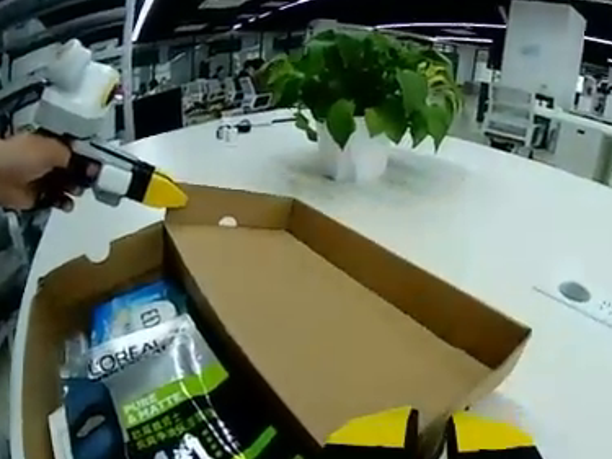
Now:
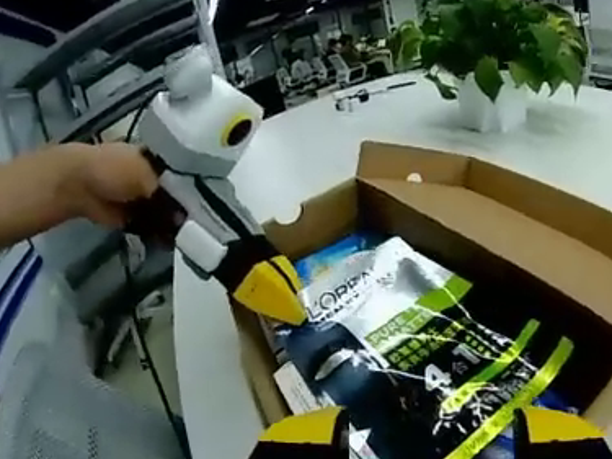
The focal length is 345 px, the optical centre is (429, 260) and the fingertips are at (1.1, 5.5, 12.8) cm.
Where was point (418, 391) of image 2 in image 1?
out of view
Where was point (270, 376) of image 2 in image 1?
[44, 418]
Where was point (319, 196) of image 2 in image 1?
[128, 237]
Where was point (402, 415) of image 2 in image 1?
out of view
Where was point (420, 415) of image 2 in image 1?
out of view
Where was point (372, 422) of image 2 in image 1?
out of view
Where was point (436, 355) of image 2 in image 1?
[170, 442]
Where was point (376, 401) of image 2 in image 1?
out of view
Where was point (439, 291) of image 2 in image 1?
[195, 377]
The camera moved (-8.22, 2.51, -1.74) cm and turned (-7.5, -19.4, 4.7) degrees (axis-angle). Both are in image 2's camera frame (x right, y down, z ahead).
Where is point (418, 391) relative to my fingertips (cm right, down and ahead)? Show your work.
Same point in image 1: out of view, so can't triangulate
Depth ≈ 16.3 cm
Right of the camera ≈ -0.5 cm
Down from the camera ≈ 6.5 cm
Offset = (right, down, depth) - fingertips = (-0.5, 6.5, 16.3) - (1.1, 5.5, 12.8) = (-1.6, 1.0, 3.5) cm
Between the fingers? no
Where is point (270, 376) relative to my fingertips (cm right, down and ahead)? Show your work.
Same point in image 1: (44, 418)
Lens distortion: too large to triangulate
Depth ≈ 18.5 cm
Right of the camera ≈ -9.7 cm
Down from the camera ≈ 7.0 cm
Offset = (right, down, depth) - fingertips = (-9.7, 7.0, 18.5) - (1.1, 5.5, 12.8) = (-10.8, 1.5, 5.7) cm
Between the fingers? no
